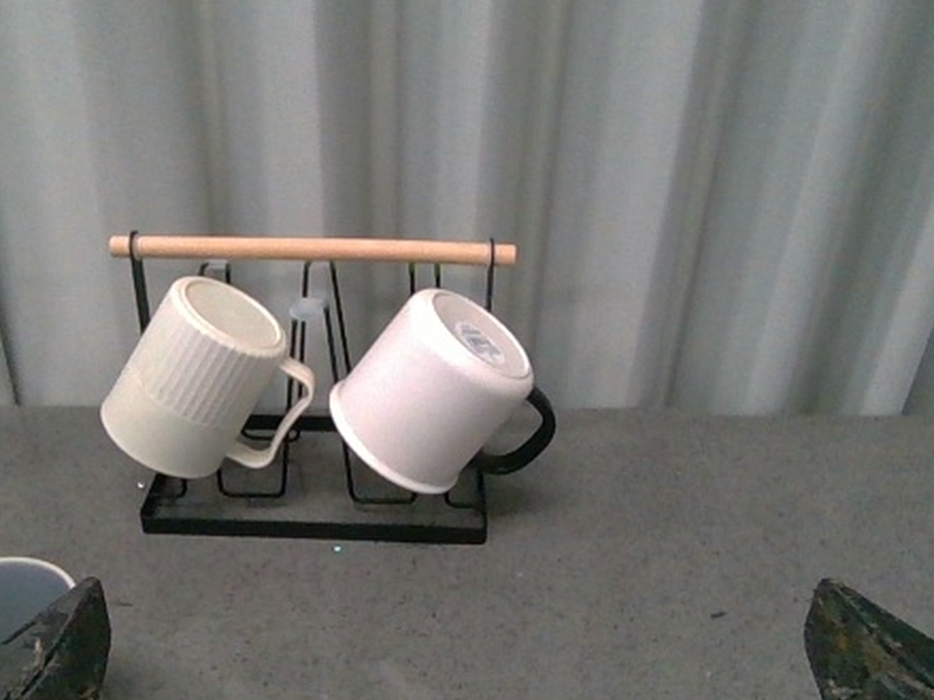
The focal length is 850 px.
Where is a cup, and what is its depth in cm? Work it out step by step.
Pixel: (207, 358)
Edges: (161, 470), (263, 308)
Size in the image = √((263 − 161)² + (470 − 308)²) = 191 px
Real size ≈ 11.4 cm
Depth = focal length × real size / size in the image = 850 × 11.4 / 191 = 50.7 cm
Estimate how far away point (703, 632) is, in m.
0.48
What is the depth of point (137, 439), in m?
0.49
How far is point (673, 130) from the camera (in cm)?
58.9
